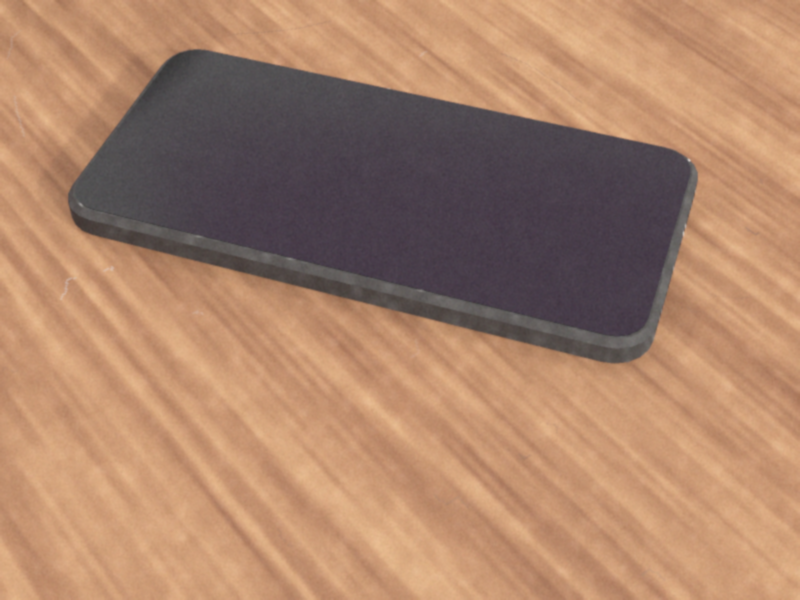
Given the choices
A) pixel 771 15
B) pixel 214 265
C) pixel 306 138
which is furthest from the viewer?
pixel 771 15

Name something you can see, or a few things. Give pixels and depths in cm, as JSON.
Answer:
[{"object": "phone", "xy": [396, 201], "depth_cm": 32.0}]

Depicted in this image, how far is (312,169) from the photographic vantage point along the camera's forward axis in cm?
32.7

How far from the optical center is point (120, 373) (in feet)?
0.97

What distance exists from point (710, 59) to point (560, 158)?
0.07 m

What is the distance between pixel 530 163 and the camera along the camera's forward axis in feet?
1.08

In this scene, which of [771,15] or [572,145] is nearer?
[572,145]

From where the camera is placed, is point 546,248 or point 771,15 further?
point 771,15

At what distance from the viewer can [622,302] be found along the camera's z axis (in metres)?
0.30

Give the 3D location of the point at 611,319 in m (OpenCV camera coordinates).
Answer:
(0.045, 0.004, 0.294)

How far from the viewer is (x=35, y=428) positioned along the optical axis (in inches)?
11.20

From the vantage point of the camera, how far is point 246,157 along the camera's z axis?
330mm

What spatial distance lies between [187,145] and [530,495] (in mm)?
125

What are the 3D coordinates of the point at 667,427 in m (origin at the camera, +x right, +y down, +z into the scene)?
(0.056, 0.027, 0.285)

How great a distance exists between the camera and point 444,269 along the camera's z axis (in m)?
0.30

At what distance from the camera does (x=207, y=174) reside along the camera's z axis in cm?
32.6

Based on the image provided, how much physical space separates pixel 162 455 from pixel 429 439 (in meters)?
0.06

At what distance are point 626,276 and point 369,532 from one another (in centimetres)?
8.4
